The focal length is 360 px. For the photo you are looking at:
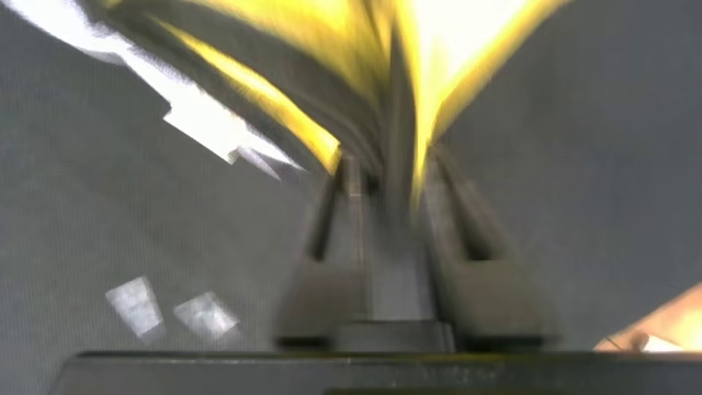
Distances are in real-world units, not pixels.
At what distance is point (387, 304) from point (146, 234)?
12.3 centimetres

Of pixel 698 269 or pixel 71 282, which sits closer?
pixel 71 282

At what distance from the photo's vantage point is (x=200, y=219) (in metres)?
0.167

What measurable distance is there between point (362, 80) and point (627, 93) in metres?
0.136

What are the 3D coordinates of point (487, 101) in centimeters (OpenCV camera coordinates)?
(6.9, -4.6, 17.0)

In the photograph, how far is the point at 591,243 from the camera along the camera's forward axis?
19.2 centimetres

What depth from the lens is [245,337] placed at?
179 mm

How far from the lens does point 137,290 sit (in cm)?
17.1

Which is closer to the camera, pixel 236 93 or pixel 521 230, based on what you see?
pixel 236 93

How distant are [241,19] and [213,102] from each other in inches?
1.46

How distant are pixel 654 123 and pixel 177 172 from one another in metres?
0.237

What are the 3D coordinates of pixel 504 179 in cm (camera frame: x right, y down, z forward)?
(8.2, -0.8, 18.1)

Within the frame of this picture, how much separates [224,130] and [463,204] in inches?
4.36

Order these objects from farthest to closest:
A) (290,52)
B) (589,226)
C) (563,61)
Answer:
(589,226) → (563,61) → (290,52)

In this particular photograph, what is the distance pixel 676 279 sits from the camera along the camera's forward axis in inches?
7.89

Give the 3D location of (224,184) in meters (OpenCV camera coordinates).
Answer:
(-0.056, -0.005, 0.164)

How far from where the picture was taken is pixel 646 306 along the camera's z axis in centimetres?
20.3

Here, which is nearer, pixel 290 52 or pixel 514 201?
pixel 290 52

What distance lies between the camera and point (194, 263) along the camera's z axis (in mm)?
171

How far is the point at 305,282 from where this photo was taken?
80 mm

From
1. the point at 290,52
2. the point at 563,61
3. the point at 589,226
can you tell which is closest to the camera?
the point at 290,52

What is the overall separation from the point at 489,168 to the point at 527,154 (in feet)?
0.067

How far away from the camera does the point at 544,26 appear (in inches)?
6.42
